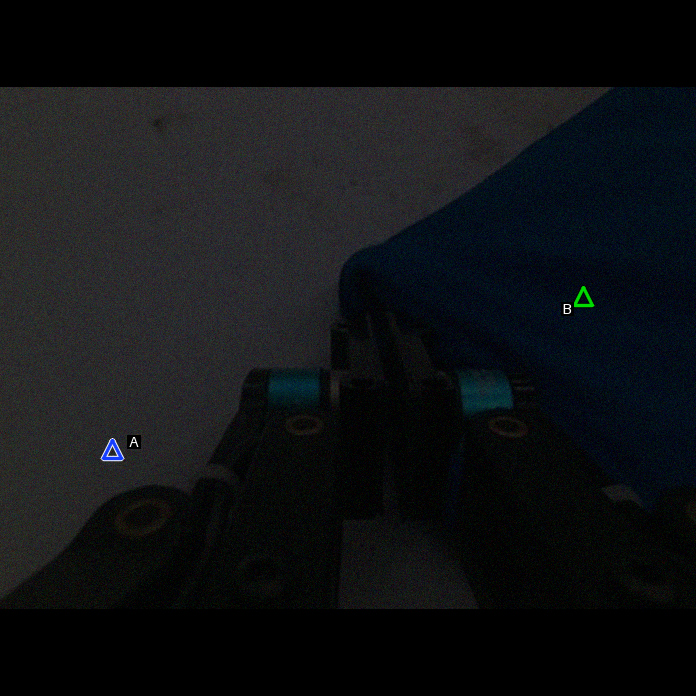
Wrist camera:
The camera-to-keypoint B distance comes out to 12.2 cm.
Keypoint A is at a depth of 10.4 cm.
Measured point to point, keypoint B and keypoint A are 12.0 cm apart.
